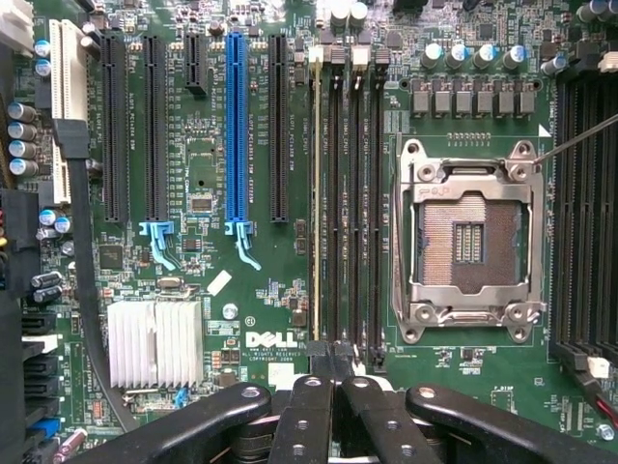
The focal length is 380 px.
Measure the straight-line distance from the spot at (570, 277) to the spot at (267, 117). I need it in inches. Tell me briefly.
roughly 6.9 in

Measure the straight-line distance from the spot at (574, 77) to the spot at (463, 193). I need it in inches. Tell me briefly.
roughly 3.0 in

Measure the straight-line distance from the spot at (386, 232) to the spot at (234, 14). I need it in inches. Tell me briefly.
roughly 5.4 in

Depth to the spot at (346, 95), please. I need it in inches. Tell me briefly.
It's 7.5 in away.

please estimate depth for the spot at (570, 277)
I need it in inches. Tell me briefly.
About 7.7 in.

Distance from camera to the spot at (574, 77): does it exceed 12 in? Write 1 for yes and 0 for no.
0

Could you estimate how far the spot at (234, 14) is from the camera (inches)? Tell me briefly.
7.6 in from the camera.

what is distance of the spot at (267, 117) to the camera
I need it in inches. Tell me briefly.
The spot at (267, 117) sits about 7.6 in away.

